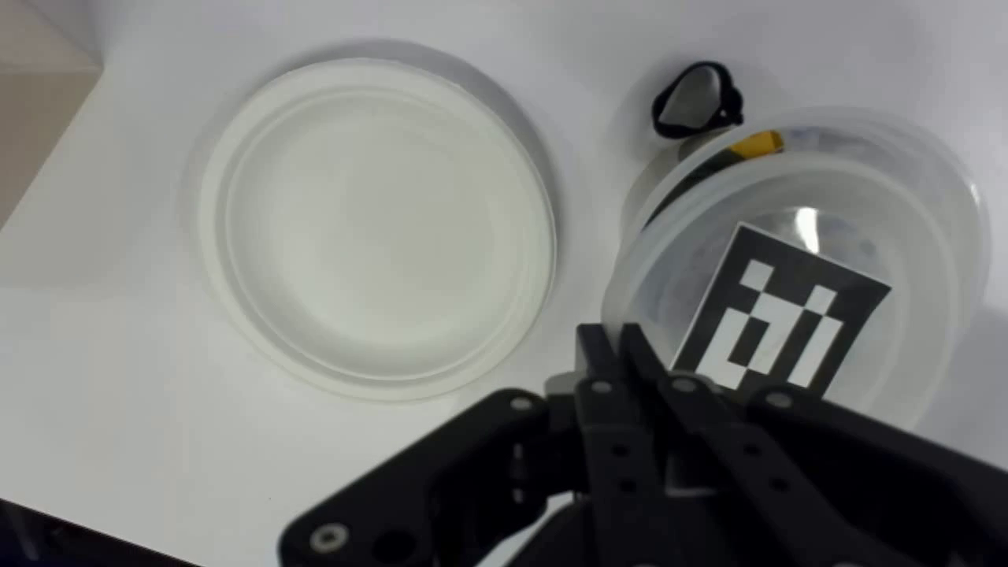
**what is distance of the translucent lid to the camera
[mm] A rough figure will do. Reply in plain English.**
I'd say 175mm.

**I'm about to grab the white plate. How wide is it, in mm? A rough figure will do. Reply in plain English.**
Probably around 146mm.

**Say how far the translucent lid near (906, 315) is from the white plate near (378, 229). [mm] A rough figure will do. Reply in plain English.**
About 192mm, straight-line.

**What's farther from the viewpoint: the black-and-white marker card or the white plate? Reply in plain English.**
That would be the white plate.

